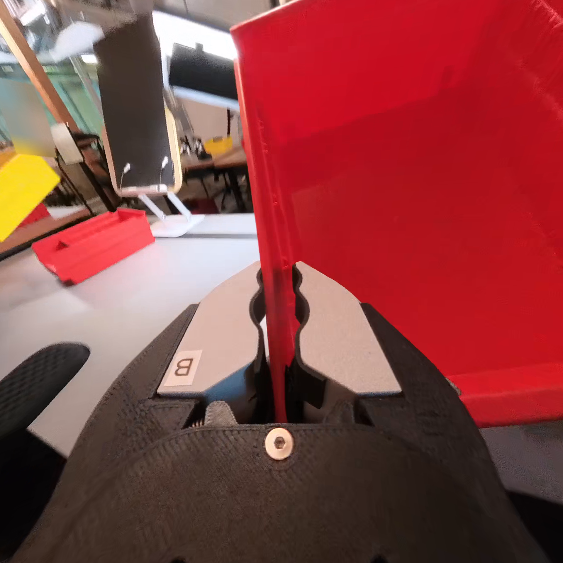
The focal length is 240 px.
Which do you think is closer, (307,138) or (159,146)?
(307,138)

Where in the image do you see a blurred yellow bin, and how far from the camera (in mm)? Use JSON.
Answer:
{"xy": [21, 195], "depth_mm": 393}

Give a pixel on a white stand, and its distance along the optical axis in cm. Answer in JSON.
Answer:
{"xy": [174, 225], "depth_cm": 92.5}

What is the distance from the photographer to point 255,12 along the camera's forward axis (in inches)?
139.33

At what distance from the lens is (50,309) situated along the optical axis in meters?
0.608

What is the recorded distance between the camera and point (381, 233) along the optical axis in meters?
0.210

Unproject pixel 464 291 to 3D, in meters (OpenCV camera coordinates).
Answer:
(0.140, 0.008, 0.181)

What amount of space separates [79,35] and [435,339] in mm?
6542

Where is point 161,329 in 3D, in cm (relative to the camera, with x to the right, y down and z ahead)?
(-23.8, 9.5, 47.0)

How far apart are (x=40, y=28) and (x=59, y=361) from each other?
19.484ft

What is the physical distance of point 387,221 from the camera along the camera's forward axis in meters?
0.211

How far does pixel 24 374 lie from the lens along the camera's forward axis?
414 mm

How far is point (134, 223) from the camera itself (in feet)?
2.484

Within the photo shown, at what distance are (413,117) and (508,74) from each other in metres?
0.068

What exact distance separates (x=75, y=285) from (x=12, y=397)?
15.54 inches

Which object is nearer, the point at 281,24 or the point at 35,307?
the point at 281,24

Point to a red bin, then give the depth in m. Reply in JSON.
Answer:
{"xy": [426, 213], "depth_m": 0.205}

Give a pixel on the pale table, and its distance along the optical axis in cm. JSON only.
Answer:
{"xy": [122, 304], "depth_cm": 56.3}

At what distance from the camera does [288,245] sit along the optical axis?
0.178m

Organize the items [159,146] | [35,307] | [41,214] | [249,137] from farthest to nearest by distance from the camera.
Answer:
[41,214]
[159,146]
[35,307]
[249,137]

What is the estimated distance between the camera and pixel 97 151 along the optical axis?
3314 millimetres
